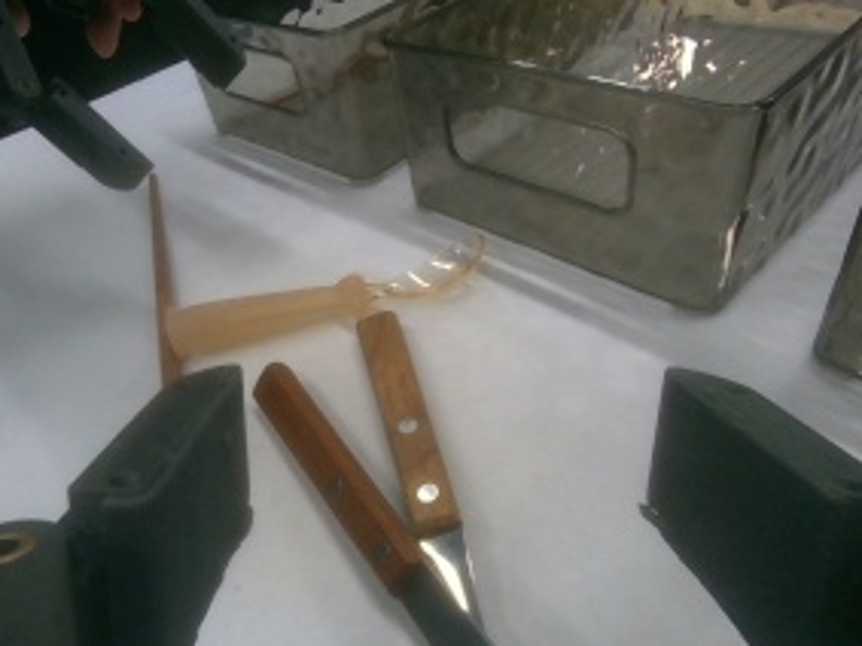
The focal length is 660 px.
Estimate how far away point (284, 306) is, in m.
0.262
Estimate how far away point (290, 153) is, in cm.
37.2
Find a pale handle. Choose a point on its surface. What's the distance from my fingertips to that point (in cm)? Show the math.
Where the fingertips would meet: at (441, 401), depth ≈ 11.2 cm
Pale handle: at (220, 324), depth ≈ 26.0 cm
Ahead = object depth - fingertip depth = 26.0 - 11.2 = 14.8 cm
Right of the fingertips ≈ -7.5 cm
Down from the fingertips ≈ -2.1 cm
Total distance = √(ahead² + right² + down²) = √(14.8² + (-7.5)² + (-2.1)²) = 16.7 cm
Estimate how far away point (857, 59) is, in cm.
21.3
